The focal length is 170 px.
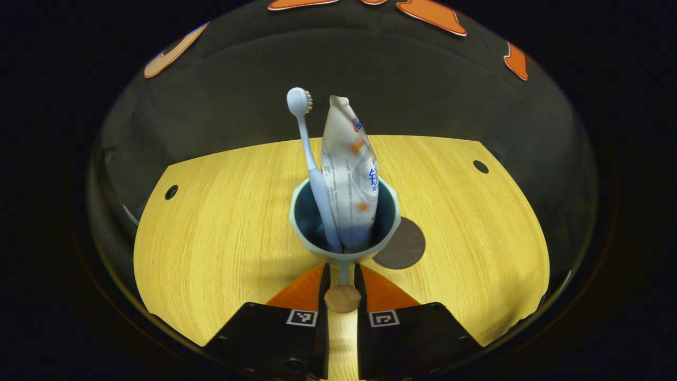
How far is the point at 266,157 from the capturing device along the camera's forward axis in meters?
0.392

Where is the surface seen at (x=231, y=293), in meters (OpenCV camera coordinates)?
(-0.175, 0.189, 0.191)

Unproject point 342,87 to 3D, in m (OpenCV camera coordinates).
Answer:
(0.010, -0.254, 0.290)

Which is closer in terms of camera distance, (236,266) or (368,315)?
(368,315)

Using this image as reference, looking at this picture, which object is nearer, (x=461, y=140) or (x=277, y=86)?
(x=277, y=86)

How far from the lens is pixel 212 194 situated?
0.323 m

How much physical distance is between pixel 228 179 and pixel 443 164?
1.769 feet

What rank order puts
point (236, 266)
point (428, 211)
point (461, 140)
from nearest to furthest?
point (236, 266) → point (428, 211) → point (461, 140)

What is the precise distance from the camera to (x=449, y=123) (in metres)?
0.391

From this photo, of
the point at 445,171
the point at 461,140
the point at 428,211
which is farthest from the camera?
the point at 461,140

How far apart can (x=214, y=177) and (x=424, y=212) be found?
0.498 metres

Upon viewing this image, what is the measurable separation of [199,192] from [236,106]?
0.259 metres

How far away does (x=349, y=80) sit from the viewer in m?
0.275

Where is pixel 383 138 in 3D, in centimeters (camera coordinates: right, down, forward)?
(12.4, -16.8, 42.5)

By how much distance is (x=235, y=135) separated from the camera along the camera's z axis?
14.47 inches

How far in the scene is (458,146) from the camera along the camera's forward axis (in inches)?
16.70

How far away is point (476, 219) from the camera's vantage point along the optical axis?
26.2 centimetres

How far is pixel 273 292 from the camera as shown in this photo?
19.9cm

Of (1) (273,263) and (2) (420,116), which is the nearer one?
(1) (273,263)

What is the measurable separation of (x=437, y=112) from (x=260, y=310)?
53.6cm

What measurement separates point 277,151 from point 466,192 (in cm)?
47.8

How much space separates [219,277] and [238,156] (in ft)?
1.150

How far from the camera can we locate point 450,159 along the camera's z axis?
1.251ft
